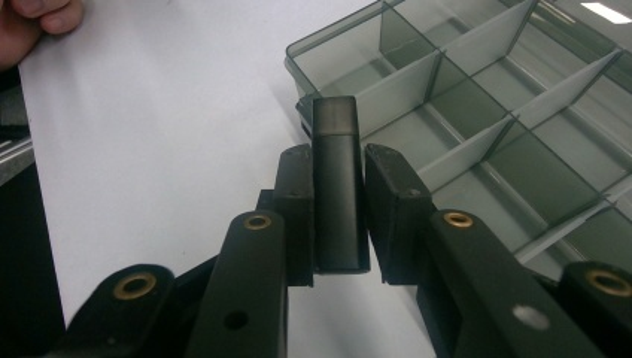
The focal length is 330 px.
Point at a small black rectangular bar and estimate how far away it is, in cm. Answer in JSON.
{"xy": [340, 242], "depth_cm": 9.3}
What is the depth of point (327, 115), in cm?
10.8
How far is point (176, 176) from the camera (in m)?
0.197
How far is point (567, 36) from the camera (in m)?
0.169
